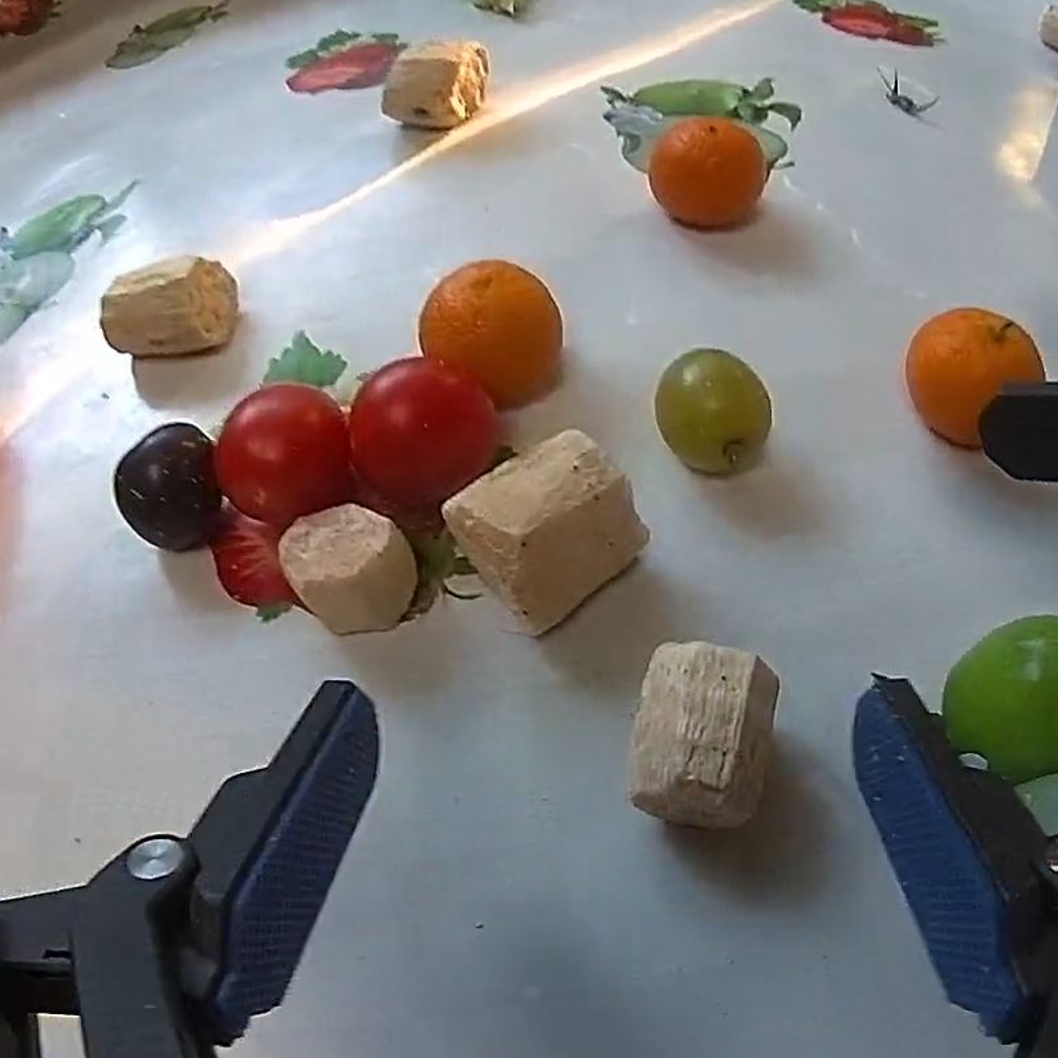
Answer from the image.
If someone blew on the dark plum @ x=169, y=485 from the side facing the middle of the photo, which way would it drift in the image, right or left?
1: left
2: right
=> 1
Trimming a strip off just one side edge, which side, right or left, would you crop to cut out the beige block @ x=705, y=733 but keep the dark plum @ x=169, y=485?
1: right
2: left
=> 1
If a hand at the photo's centre reaches for the green plum @ x=712, y=410, does it go right or left?
1: right
2: left
=> 1
With y pointing up, when moving the mouse from the green plum @ x=712, y=410 to the beige block @ x=705, y=733, is the vertical offset positive or negative?
1: positive
2: negative
=> 2
To centre the beige block @ x=705, y=733 in a zoomed-in view, which direction should the view window pan, right or left?
1: left
2: right
=> 2
Measuring distance in pixels from the image's bottom edge, which of the beige block @ x=705, y=733 or the green plum @ x=712, y=410 is closer?
1: the beige block
2: the green plum
=> 1
